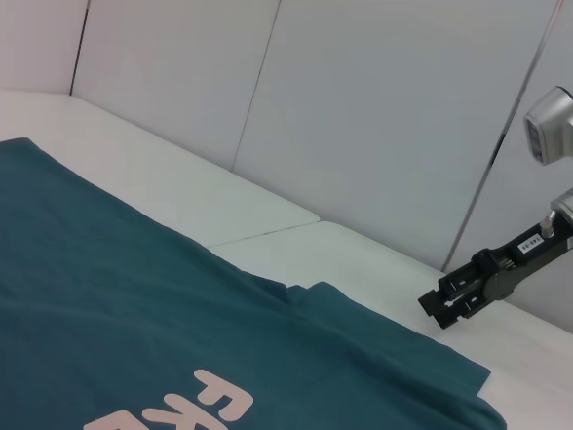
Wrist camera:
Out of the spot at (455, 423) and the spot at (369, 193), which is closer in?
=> spot at (455, 423)
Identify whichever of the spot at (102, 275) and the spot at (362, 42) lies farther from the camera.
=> spot at (362, 42)
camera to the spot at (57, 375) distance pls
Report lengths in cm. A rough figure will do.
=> 37
